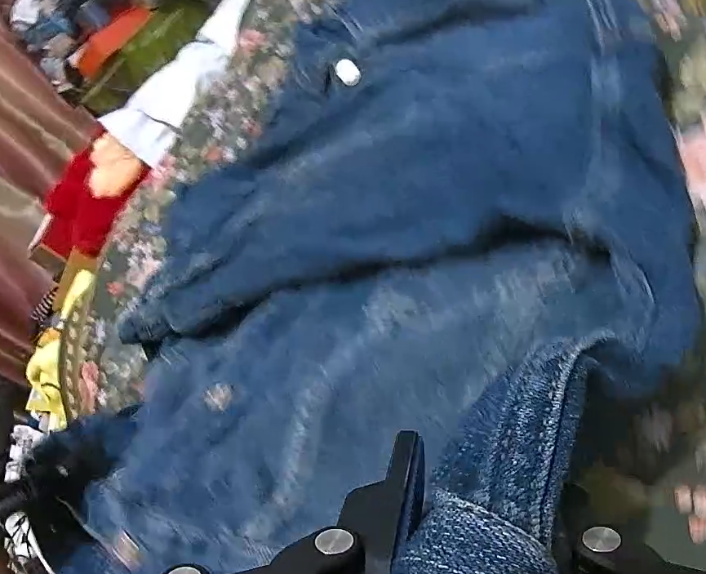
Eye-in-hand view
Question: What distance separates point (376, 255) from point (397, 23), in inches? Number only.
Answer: 8.5

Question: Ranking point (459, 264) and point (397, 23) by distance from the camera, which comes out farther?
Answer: point (397, 23)

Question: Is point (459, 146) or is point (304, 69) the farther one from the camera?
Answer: point (304, 69)

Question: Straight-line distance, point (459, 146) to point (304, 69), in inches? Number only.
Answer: 9.8

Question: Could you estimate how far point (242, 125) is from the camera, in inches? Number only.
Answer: 22.7

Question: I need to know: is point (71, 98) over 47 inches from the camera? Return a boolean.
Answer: True

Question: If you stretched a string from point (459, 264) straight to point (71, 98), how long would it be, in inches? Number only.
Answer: 79.0

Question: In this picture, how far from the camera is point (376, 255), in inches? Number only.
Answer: 10.7

